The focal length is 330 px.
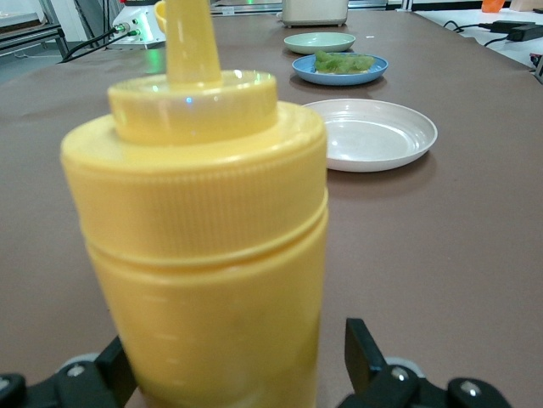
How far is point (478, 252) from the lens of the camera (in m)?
0.27

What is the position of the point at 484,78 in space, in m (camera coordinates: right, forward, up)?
(0.412, 0.637, 0.248)

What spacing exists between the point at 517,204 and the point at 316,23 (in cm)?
111.6

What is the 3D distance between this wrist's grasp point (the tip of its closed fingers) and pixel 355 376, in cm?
5.6

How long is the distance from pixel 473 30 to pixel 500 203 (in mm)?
1045

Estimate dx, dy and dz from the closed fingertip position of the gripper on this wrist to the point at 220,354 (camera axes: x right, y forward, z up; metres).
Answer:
(-0.006, -0.062, 0.013)

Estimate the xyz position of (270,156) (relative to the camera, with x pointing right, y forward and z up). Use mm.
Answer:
(-1, 86, 13)

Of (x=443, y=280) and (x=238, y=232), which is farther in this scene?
(x=443, y=280)

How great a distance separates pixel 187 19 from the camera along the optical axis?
0.09 metres

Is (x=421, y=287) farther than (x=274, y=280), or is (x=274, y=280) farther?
(x=421, y=287)

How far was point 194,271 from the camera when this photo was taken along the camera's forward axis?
0.09m

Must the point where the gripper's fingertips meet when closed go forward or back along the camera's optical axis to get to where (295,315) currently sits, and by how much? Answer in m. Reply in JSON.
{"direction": "back", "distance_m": 0.053}

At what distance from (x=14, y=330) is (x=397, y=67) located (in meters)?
0.79

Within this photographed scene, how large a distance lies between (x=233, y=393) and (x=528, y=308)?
21.7 cm

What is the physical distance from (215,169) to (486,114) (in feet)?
1.81

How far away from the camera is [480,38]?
957 millimetres

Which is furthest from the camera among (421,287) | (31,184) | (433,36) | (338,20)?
(338,20)

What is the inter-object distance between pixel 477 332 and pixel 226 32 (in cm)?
129.1

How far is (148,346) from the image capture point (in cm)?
10.2

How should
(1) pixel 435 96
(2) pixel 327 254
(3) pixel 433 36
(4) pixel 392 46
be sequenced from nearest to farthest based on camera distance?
(2) pixel 327 254 → (1) pixel 435 96 → (4) pixel 392 46 → (3) pixel 433 36

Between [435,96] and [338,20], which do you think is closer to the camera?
[435,96]

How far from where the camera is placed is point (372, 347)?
0.12 metres

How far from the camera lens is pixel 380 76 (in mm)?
682

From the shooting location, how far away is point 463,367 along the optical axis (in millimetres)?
191

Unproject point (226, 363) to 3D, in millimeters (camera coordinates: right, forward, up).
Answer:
(-15, 103, -50)

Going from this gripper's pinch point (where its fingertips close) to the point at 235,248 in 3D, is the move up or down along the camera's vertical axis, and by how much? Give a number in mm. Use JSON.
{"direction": "up", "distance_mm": 48}

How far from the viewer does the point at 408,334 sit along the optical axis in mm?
210
